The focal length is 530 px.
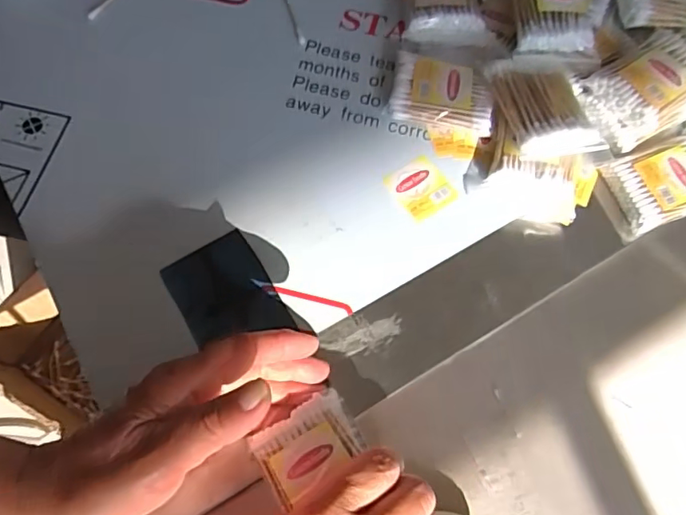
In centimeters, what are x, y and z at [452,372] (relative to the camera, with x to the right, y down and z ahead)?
(15.6, 16.3, 75.4)

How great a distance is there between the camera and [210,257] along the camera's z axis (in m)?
0.352

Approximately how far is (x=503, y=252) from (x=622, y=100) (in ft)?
0.453

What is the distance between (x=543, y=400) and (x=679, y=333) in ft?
0.853

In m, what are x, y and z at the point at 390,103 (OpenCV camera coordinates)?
(0.035, -0.113, 0.388)

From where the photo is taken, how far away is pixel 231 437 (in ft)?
0.767

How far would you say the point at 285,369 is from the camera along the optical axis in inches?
11.66

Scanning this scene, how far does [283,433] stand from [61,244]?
0.671 ft

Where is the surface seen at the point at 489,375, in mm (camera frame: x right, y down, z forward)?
(210, 169, 760)

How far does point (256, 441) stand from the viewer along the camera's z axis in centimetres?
29.8

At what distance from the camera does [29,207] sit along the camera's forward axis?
35.5 centimetres

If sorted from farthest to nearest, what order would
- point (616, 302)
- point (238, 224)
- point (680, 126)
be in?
point (616, 302), point (680, 126), point (238, 224)

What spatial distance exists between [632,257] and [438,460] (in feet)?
1.419

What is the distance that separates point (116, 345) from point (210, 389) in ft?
0.575

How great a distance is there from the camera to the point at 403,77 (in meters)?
0.393

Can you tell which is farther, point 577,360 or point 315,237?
point 577,360

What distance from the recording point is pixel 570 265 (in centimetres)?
36.4

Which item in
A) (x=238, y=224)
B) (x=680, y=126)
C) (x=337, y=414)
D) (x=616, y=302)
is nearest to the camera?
(x=337, y=414)

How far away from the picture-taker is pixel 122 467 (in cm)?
21.6

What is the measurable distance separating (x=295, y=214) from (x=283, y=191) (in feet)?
0.068

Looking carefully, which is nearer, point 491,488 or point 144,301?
point 144,301

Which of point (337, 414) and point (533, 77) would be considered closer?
point (337, 414)

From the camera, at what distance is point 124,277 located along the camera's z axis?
0.378 meters
